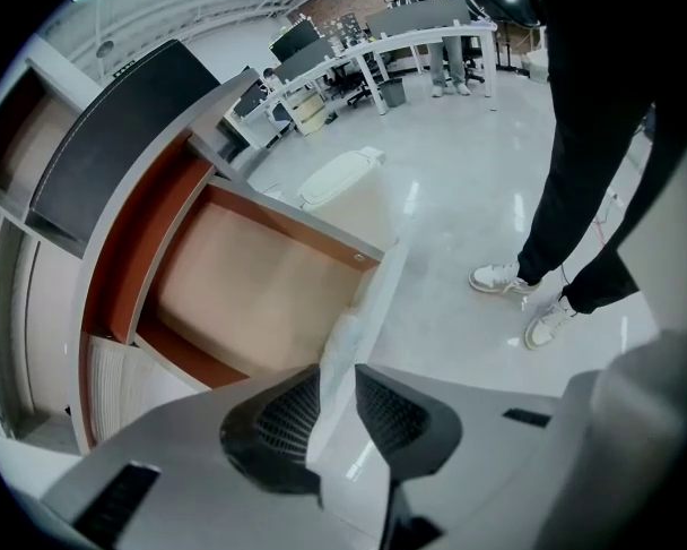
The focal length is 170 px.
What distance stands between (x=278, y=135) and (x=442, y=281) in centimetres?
401.1

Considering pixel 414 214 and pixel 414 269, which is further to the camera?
pixel 414 214

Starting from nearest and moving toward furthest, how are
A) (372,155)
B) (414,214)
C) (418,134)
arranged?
(372,155)
(414,214)
(418,134)

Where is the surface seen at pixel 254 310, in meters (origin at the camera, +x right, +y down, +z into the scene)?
(-0.099, 0.040, 0.175)

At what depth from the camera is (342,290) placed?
200mm

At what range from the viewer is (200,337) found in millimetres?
156

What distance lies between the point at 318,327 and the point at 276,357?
0.059 meters

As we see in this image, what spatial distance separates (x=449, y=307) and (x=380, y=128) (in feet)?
5.382

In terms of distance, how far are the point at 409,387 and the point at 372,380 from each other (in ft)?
0.070

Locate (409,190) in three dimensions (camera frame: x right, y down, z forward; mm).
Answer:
(347, -442, 813)

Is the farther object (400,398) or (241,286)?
(241,286)

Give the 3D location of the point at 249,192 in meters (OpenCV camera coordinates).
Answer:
(-0.093, -0.082, 0.147)

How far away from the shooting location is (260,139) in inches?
100.85

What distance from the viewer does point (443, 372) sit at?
0.444 m

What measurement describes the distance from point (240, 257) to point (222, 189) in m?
0.078

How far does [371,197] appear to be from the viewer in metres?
0.519

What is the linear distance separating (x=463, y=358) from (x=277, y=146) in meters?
3.740

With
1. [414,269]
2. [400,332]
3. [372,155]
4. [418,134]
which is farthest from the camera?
[418,134]

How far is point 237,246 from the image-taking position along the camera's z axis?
18.1 cm

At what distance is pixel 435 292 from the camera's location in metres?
0.562

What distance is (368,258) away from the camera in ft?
0.567

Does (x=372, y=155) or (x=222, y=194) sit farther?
(x=372, y=155)

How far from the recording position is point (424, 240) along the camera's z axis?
0.667 metres
